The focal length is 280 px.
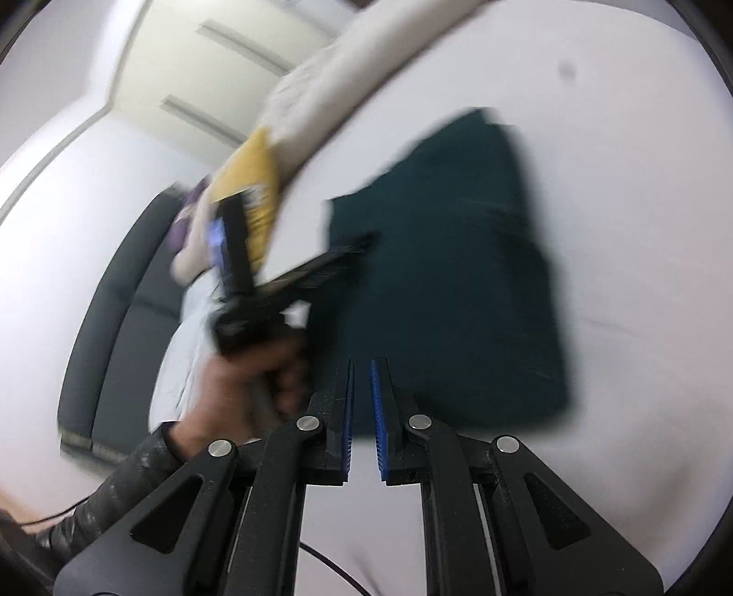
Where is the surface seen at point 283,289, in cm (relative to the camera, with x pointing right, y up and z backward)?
(-6.1, 0.6, -20.6)

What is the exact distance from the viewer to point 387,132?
386mm

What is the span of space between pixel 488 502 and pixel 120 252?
202.9 centimetres

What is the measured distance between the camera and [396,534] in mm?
135

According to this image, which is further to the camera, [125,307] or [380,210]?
[125,307]

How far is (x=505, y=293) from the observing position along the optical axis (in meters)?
0.15

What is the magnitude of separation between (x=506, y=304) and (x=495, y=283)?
15 mm

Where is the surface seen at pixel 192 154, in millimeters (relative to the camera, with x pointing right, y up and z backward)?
(-1581, 1308, -2021)

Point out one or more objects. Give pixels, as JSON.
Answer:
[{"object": "dark sleeve", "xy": [113, 495]}]

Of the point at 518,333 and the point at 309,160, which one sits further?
the point at 309,160

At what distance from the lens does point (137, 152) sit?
161.7 centimetres

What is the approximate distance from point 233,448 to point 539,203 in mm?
201

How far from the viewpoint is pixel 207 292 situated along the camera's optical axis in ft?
3.72

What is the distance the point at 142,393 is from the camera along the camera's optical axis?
1.11 meters

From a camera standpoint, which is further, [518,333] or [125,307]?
[125,307]

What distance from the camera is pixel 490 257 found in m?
0.16

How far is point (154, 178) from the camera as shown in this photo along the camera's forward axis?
1726 millimetres
